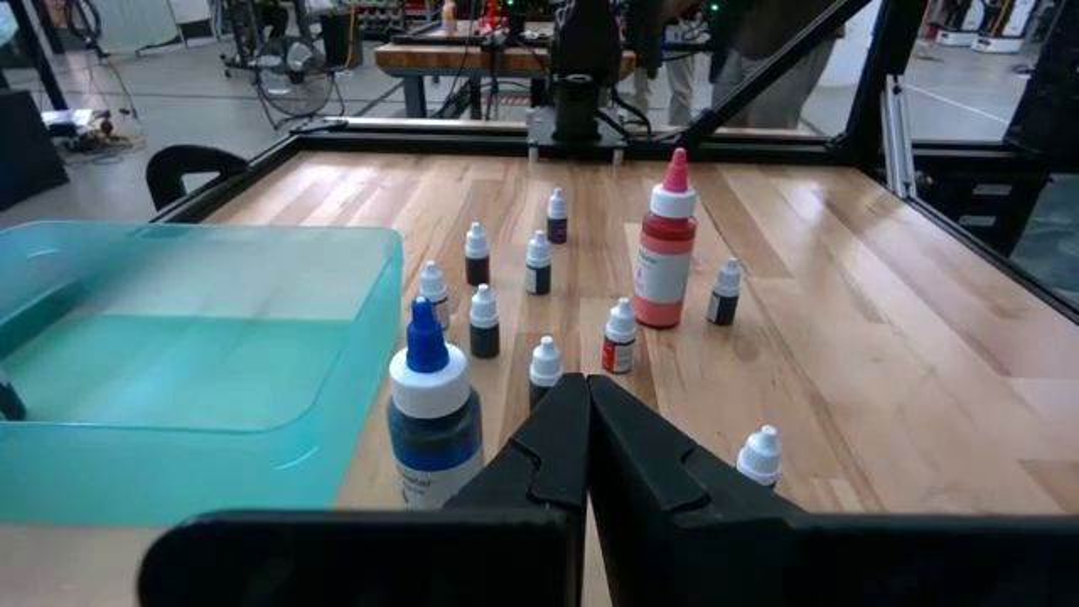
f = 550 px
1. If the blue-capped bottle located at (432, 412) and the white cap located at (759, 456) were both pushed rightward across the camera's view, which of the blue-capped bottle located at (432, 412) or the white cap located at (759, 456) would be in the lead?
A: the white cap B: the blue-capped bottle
A
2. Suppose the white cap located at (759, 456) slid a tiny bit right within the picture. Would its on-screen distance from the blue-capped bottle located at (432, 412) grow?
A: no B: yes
B
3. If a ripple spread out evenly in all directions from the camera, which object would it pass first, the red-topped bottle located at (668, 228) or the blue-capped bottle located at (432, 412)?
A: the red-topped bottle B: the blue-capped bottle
B
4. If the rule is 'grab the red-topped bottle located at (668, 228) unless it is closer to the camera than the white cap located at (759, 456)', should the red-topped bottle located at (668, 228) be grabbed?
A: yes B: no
A
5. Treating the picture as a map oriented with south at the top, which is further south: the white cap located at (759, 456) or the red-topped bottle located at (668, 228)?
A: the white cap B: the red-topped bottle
B
